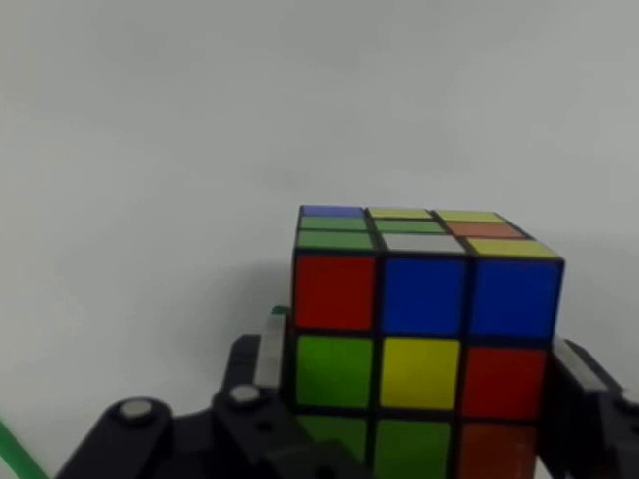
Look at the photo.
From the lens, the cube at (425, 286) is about 5.6 inches away.
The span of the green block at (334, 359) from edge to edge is 0.7 inches.
